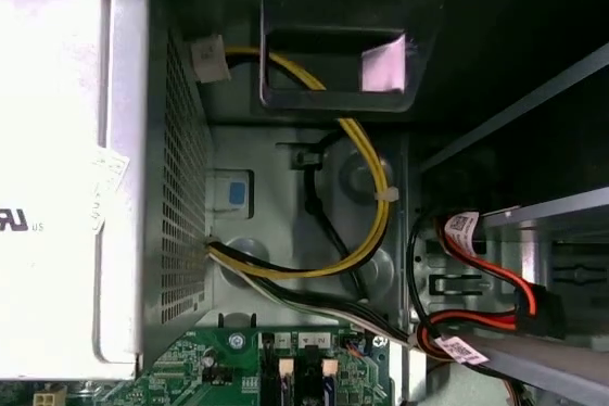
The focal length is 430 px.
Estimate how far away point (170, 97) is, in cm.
10.7
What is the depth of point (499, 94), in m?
0.177
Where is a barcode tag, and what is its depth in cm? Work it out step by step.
Location: (459, 350)
Edge pixels: (442, 338), (477, 364)
Span in pixels = √((477 − 442)² + (364 − 338)²) = 44 px
Actual span ≈ 1.5 cm
Distance from the camera = focal length × actual span / span in pixels = 430 × 1.5 / 44 = 14.7 cm
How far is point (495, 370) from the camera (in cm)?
15.9
